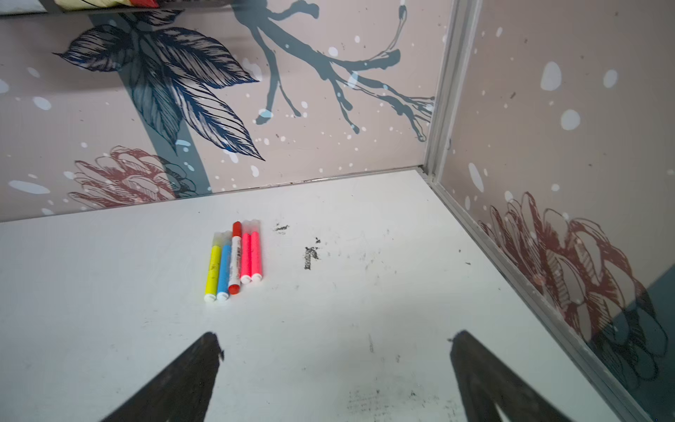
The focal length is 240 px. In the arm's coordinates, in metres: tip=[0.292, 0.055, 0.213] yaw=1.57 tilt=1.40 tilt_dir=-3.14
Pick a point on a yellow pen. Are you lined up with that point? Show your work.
Yellow pen: at (219, 238)
Spot straight below the gripper: below the image
Gap right in the image ≈ -0.215 m
Gap up in the image ≈ 0.271 m
Image right, in the arm's axes = (cos(yaw), sin(yaw)) = (cos(1.57), sin(1.57)) = (0.001, 1.000)
Image up, in the arm's axes = (-sin(yaw), cos(yaw)) = (-1.000, 0.001)
Move = gap right × image right + gap up × image up = -0.215 × (0.001, 1.000) + 0.271 × (-1.000, 0.001) = (-0.271, -0.215) m
Target = tip + move = (0.292, 0.055) + (-0.271, -0.215) = (0.021, -0.160) m
Distance to move = √((-0.271)² + (-0.215)²) = 0.346 m
Lined up (within 0.02 m)? 0.346 ≥ 0.02, so no
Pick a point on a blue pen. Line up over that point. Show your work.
Blue pen: at (223, 276)
Spot straight below the gripper: below the image
Gap right in the image ≈ -0.174 m
Gap up in the image ≈ 0.187 m
Image right, in the arm's axes = (cos(yaw), sin(yaw)) = (cos(1.57), sin(1.57)) = (0.001, 1.000)
Image up, in the arm's axes = (-sin(yaw), cos(yaw)) = (-1.000, 0.001)
Move = gap right × image right + gap up × image up = -0.174 × (0.001, 1.000) + 0.187 × (-1.000, 0.001) = (-0.187, -0.174) m
Target = tip + move = (0.292, 0.055) + (-0.187, -0.174) = (0.105, -0.119) m
Distance to move = √((-0.187)² + (-0.174)²) = 0.255 m
Lined up to begin with (within 0.02 m)? 0.255 ≥ 0.02, so no
